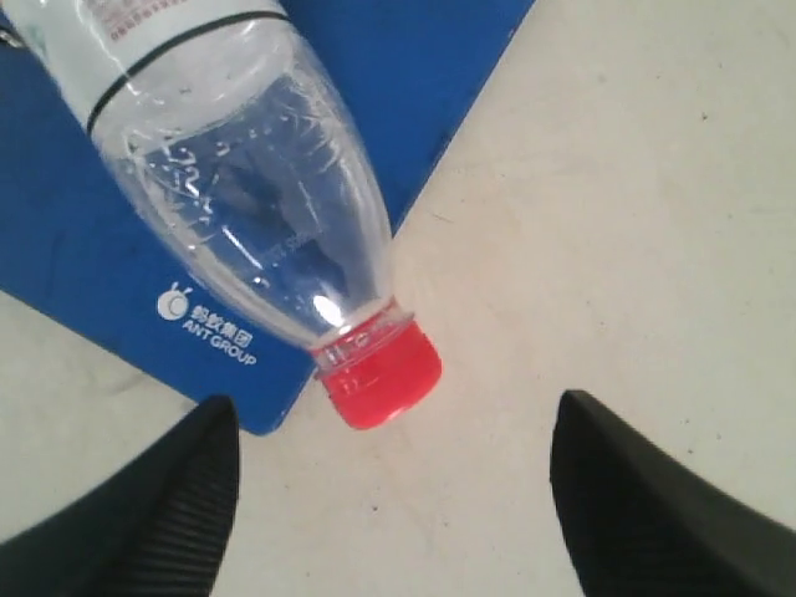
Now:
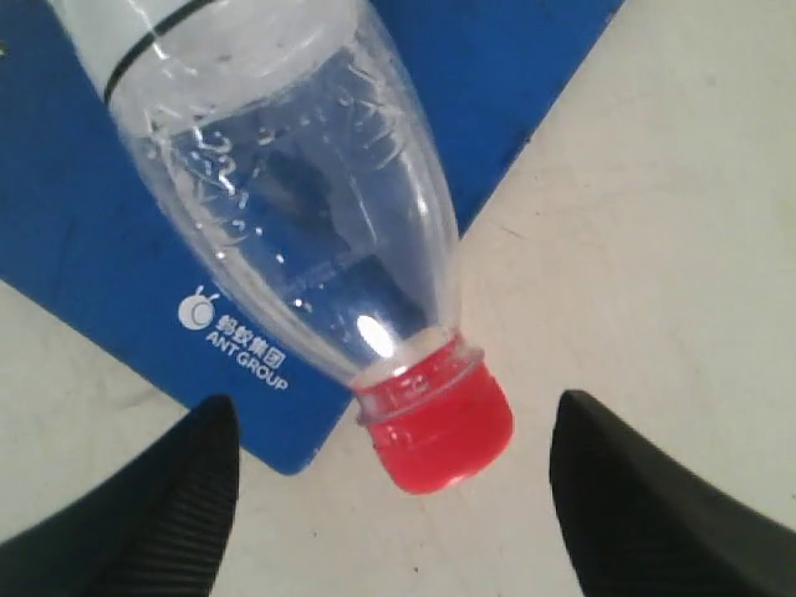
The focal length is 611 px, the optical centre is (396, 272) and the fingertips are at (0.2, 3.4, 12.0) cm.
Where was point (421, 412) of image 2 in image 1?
[363, 361]
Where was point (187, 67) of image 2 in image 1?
[156, 99]
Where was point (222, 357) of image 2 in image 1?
[197, 341]
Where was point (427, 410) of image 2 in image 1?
[368, 359]
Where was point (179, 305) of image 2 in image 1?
[157, 300]
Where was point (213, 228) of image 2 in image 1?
[184, 230]
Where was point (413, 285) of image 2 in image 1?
[353, 261]
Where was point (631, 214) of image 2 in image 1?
[541, 197]
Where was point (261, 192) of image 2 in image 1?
[222, 196]
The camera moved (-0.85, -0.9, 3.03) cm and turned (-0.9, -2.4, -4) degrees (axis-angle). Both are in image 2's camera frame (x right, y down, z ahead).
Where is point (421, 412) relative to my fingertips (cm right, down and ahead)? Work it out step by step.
Match in image 1: (363, 361)
Lens distortion: small
With the camera's turn undone = (363, 361) rotated by (0.9, 2.4, 4) degrees = (383, 349)
Parallax in y = 349 - 412 = -63 px
Pixels from centre = 349 - 272 = 77 px
Depth = (focal length * move down - pixels from centre * move ahead) / parallax = (611 * (-0.9) - 77 * 3.03) / (-63) = (-549.9 - 233.31) / (-63) = -783.21 / (-63) = 12.4 cm
Right of the camera = (x - centre x) * depth / focal length = (421 - 396) * 12.4 / 611 = 0.5 cm
Down from the camera = (y - centre y) * depth / focal length = (412 - 272) * 12.4 / 611 = 2.8 cm
Offset = (right, down, depth) - fingertips = (0.5, 2.8, 12.4) - (0.2, 3.4, 12.0) = (0.3, -0.6, 0.4) cm
Would closing now pinch that exact spot? maybe
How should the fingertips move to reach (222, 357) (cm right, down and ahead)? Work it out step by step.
Match in image 1: (197, 341)
Lens distortion: small
With the camera's turn undone = (197, 341) rotated by (0.9, 2.4, 4) degrees = (221, 318)
Parallax in y = 318 - 357 = -39 px
Pixels from centre = 318 - 272 = 46 px
Depth = (focal length * move down - pixels from centre * move ahead) / parallax = (611 * (-0.9) - 46 * 3.03) / (-39) = (-549.9 - 139.38) / (-39) = -689.28 / (-39) = 17.7 cm
Right of the camera = (x - centre x) * depth / focal length = (222 - 396) * 17.7 / 611 = -5.0 cm
Down from the camera = (y - centre y) * depth / focal length = (357 - 272) * 17.7 / 611 = 2.5 cm
Offset = (right, down, depth) - fingertips = (-5.0, 2.5, 17.7) - (0.2, 3.4, 12.0) = (-5.2, -0.9, 5.7) cm
Would closing now pinch that exact spot? no
